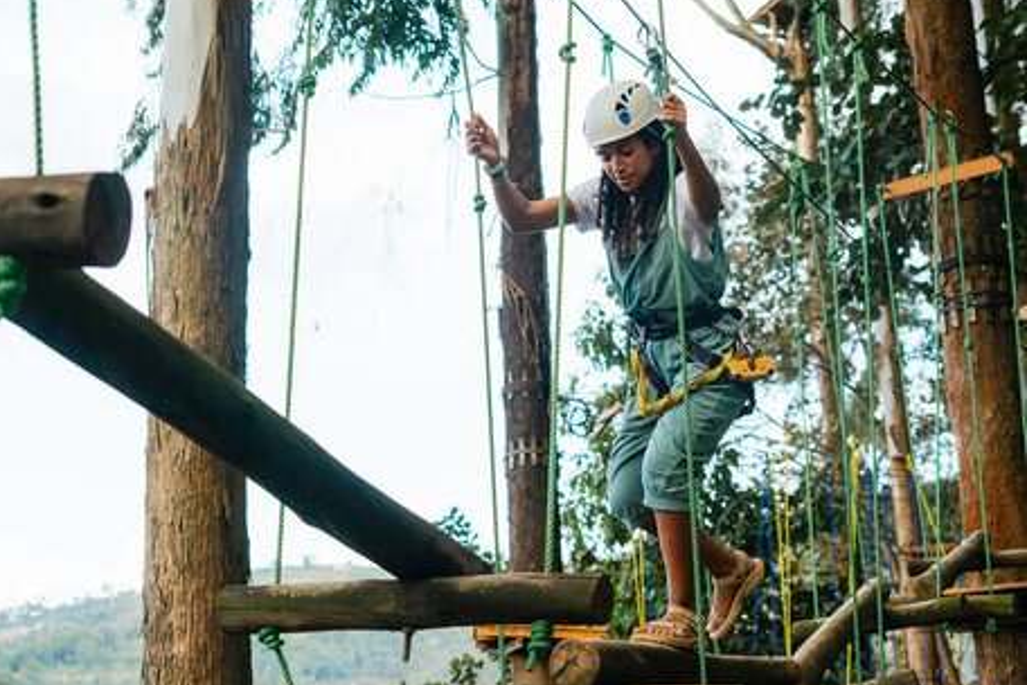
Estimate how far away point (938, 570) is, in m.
4.859
